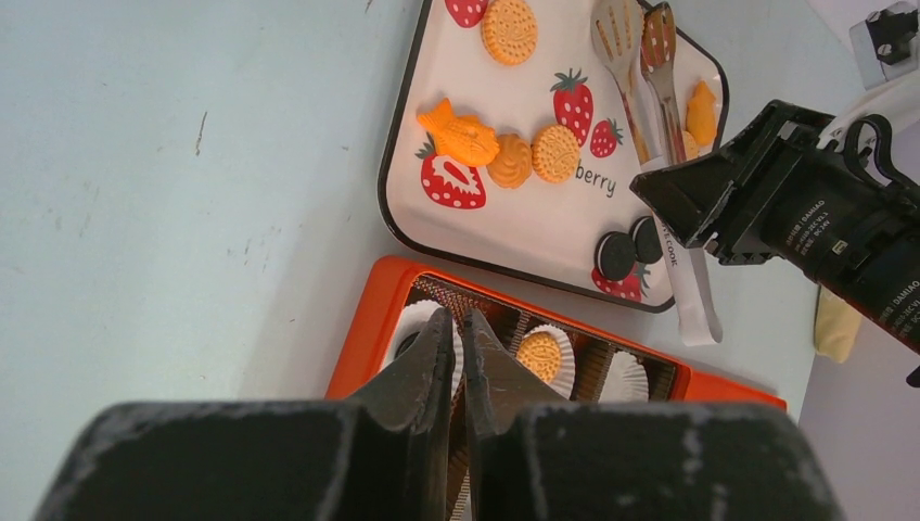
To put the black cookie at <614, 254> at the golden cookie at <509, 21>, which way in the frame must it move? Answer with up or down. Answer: up
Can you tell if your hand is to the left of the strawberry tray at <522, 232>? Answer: yes
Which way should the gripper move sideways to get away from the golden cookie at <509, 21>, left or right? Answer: left
